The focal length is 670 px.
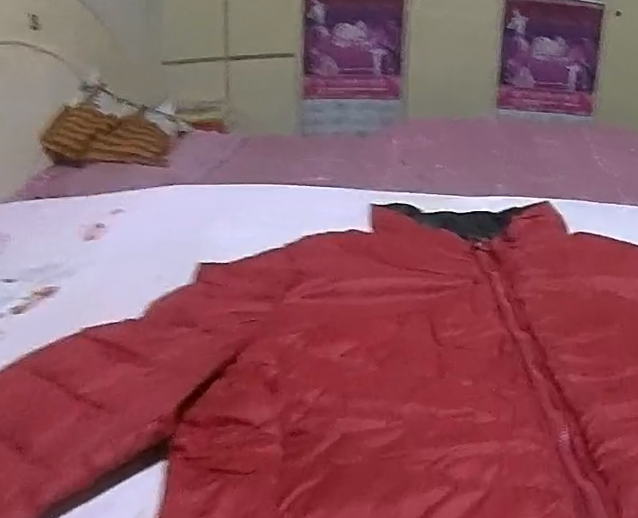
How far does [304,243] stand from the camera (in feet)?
1.885

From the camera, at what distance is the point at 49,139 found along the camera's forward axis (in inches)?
69.21

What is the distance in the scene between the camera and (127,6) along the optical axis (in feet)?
7.196

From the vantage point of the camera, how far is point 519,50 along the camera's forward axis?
2404 millimetres

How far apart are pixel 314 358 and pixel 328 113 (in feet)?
7.484

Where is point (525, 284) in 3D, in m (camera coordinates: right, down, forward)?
(0.162, 0.018, 0.511)

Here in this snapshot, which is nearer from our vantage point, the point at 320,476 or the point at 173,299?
the point at 320,476

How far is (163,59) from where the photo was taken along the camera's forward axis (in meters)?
2.552

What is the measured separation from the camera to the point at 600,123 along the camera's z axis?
246.0 cm

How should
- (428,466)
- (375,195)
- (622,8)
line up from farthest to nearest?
(622,8), (375,195), (428,466)

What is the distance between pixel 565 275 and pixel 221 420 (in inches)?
12.17

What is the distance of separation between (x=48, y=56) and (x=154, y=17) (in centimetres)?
78.9

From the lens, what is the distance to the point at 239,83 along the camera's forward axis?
260.1cm

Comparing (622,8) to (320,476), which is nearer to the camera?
(320,476)

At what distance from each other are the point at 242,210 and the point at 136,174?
1.156 meters

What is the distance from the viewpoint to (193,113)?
8.491ft

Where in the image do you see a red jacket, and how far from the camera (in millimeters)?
(474, 430), 338 millimeters

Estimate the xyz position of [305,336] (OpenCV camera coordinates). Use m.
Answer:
(-0.009, 0.051, 0.445)
